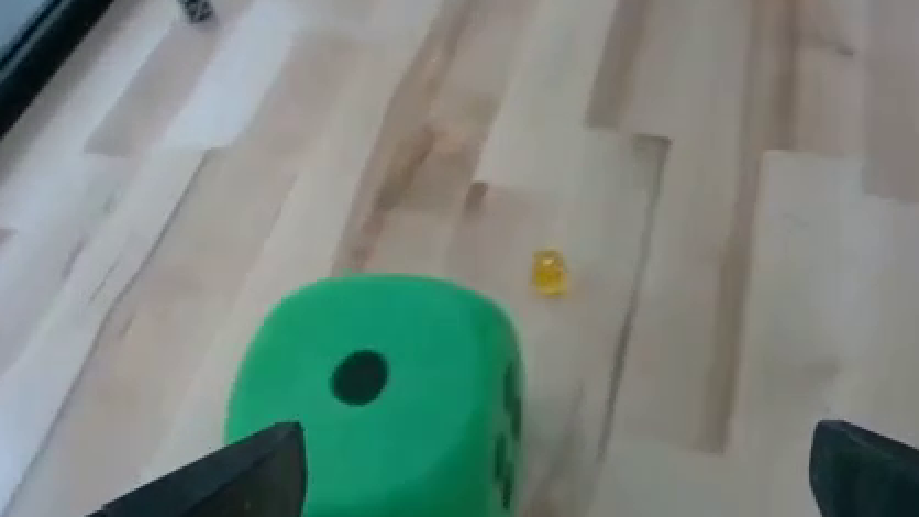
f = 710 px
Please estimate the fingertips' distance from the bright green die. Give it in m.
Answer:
0.106
